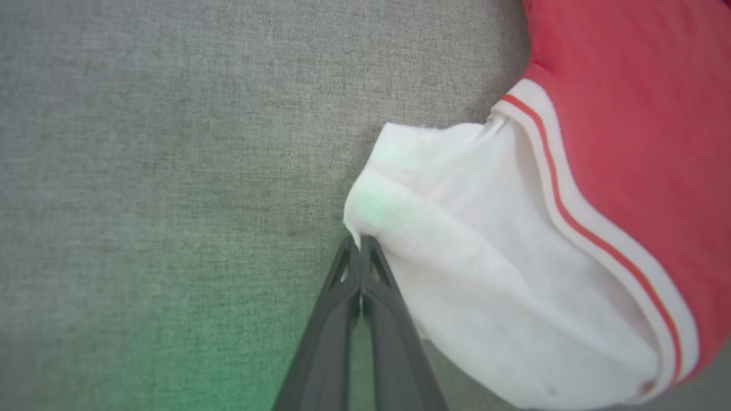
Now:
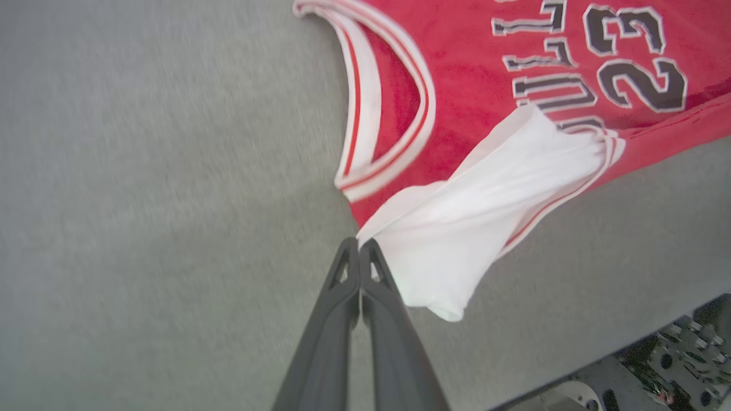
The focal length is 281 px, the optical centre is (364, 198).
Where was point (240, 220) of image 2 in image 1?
[167, 69]
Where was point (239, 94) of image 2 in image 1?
out of view
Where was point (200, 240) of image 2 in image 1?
[70, 78]
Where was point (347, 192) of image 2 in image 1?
moved
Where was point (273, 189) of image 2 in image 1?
[256, 38]
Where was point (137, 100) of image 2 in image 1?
out of view
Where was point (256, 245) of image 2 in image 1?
[179, 124]
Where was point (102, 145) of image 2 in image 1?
out of view
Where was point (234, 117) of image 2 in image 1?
out of view
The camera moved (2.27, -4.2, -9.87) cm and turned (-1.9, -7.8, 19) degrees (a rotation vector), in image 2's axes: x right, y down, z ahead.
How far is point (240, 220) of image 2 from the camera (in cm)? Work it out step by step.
In image 1: (167, 69)
Lens distortion: small
Corrected for the turn = (167, 69) rotated by (1.9, 7.8, -19) degrees = (188, 130)
Shift in y = 130 − 220 = -90 px
Pixels from centre = 130 − 198 = -68 px
Depth = (focal length × move down − pixels from centre × move ahead) ÷ shift = (281 × (-4.2) − (-68) × (-9.87)) ÷ (-90) = (-1180.2 − 671.16) ÷ (-90) = -1851.36 ÷ (-90) = 20.6 cm
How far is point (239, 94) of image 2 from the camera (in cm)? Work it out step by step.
In image 1: out of view, so can't triangulate
Depth ≈ 22.2 cm
